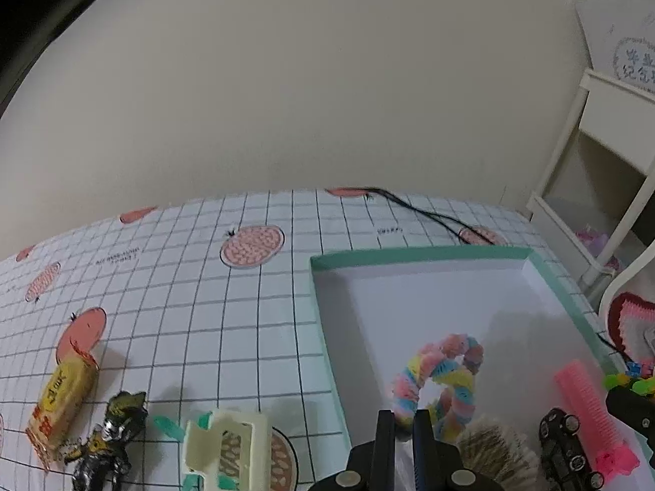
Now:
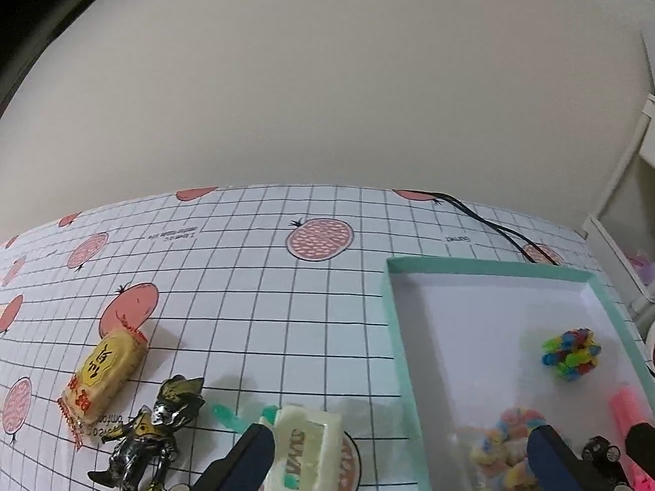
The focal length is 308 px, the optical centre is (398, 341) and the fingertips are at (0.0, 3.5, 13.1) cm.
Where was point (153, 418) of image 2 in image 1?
[104, 434]
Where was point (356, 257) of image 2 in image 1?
[286, 259]
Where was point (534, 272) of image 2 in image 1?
[468, 253]
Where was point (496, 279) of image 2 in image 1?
[428, 265]
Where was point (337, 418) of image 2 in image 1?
[263, 417]
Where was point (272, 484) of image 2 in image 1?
[208, 487]
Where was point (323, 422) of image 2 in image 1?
[249, 422]
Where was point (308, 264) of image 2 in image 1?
[240, 272]
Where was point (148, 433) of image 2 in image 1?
[100, 449]
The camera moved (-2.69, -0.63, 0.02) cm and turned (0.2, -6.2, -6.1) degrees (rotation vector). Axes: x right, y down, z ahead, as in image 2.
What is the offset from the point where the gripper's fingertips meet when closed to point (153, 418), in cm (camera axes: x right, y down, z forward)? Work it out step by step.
Match in image 1: (104, 434)
Lens distortion: too large to triangulate
Depth by eye ≈ 13.0 cm
Right of the camera ≈ -13.9 cm
Down from the camera ≈ 4.4 cm
Offset = (right, down, depth) - fingertips = (-13.9, 4.4, 13.0) - (0.0, 3.5, 13.1) = (-13.9, 0.9, -0.1) cm
Is that point where the fingertips would close? no
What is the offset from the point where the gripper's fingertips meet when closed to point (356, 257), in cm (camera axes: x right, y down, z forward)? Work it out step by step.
Match in image 1: (286, 259)
Lens distortion: too large to triangulate
Depth by eye ≈ 26.9 cm
Right of the camera ≈ -3.8 cm
Down from the camera ≈ -7.6 cm
Offset = (right, down, depth) - fingertips = (-3.8, -7.6, 26.9) - (0.0, 3.5, 13.1) = (-3.8, -11.1, 13.8) cm
Is that point where the fingertips would close? no
